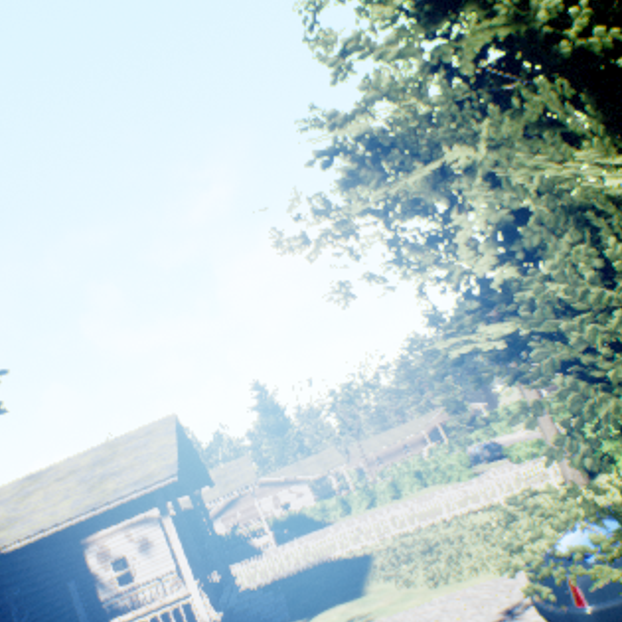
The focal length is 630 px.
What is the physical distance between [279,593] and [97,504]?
33.0 ft

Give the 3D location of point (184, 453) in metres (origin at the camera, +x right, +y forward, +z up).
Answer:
(-4.58, 21.53, -5.09)

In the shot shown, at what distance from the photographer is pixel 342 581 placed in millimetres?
19771

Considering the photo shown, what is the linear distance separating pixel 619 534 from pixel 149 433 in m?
16.3

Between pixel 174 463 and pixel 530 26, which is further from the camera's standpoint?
pixel 174 463

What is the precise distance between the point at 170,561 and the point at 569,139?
99.7 ft

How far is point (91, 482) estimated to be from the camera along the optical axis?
15.2 meters

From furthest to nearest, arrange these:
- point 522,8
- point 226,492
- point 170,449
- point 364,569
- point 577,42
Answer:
1. point 226,492
2. point 364,569
3. point 170,449
4. point 522,8
5. point 577,42

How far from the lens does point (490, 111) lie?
178 inches

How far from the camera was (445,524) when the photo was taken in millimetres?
27801

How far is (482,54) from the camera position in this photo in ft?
15.9

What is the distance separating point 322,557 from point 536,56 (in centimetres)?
2608

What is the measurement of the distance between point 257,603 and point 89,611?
716 cm

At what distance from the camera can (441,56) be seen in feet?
14.9

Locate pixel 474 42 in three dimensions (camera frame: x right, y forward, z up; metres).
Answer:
(0.95, 4.24, 1.63)

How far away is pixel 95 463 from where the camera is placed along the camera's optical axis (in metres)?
17.0

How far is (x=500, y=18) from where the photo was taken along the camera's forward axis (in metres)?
4.28

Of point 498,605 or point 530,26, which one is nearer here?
point 530,26

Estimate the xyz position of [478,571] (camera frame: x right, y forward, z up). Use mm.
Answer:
(3996, 16080, -6543)

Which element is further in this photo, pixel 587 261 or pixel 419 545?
pixel 419 545

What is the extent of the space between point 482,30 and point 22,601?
56.8ft

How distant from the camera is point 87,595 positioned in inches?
827

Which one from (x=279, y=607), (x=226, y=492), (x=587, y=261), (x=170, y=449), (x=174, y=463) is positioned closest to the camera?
(x=587, y=261)
